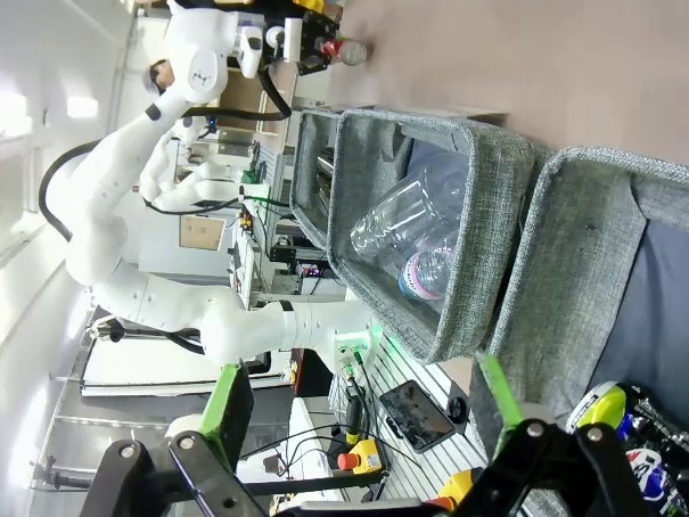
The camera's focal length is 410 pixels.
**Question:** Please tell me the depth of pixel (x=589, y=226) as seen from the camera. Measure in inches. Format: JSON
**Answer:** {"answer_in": 10.3}

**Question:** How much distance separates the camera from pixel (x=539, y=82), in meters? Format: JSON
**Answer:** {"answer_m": 0.341}

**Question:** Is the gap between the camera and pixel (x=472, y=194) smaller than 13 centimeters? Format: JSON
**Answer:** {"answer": false}

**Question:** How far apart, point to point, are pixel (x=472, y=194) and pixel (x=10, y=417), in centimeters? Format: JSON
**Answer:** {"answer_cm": 327.3}

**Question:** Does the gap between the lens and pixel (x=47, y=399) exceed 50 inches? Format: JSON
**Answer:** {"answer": true}

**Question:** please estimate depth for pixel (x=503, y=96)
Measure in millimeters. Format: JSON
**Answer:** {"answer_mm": 389}

